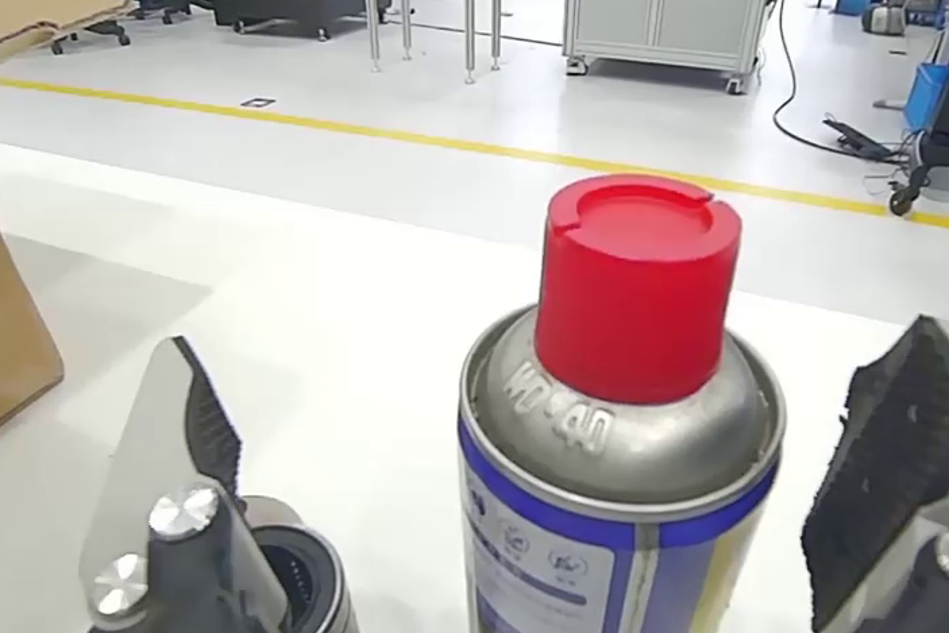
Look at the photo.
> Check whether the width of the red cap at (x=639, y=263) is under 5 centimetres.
yes
